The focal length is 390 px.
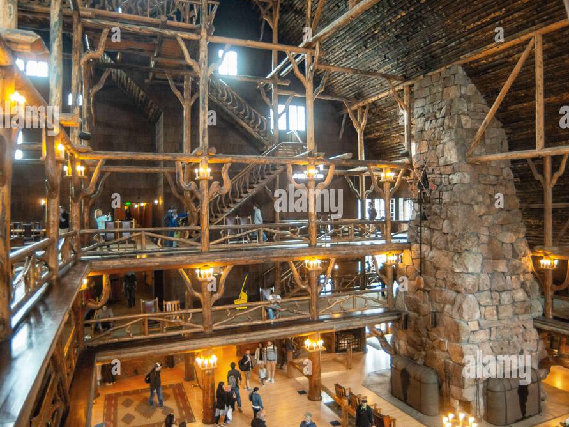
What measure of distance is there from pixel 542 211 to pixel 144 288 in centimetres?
1766

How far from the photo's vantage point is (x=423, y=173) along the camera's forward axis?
1228 centimetres

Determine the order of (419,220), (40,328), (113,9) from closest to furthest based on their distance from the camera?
(40,328) → (113,9) → (419,220)

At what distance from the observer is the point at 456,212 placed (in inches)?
444

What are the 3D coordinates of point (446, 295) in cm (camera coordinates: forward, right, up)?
(1144, 489, -246)

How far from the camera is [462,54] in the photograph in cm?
1112

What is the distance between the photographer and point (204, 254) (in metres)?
10.6

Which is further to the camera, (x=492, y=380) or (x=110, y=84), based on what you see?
(x=110, y=84)

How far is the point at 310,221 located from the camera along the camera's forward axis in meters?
11.9

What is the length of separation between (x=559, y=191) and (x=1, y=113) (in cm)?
1436

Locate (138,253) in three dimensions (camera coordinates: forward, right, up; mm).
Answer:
(11044, -3969, -1119)

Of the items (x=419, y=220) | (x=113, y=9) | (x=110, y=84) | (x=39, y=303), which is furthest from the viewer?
(x=110, y=84)

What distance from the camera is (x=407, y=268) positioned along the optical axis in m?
13.0

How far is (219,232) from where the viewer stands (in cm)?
1569

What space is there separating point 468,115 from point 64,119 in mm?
10220

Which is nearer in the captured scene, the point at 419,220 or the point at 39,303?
the point at 39,303

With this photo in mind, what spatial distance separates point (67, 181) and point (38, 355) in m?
10.6

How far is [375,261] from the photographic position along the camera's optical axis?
13.7m

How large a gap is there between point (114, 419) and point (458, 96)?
13716 mm

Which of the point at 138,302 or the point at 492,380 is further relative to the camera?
the point at 138,302

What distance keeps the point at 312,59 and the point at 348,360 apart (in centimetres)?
1116

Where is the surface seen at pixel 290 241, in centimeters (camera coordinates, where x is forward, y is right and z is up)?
(1428, 26, -105)

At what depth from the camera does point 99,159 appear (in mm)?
10411
